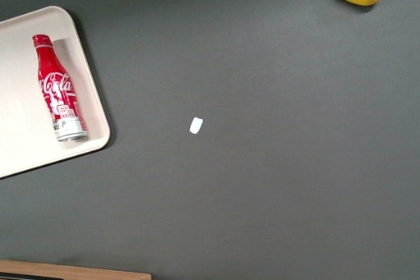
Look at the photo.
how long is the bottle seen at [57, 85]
That's around 18.8cm.

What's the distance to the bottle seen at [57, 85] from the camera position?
Depth: 56.2cm.

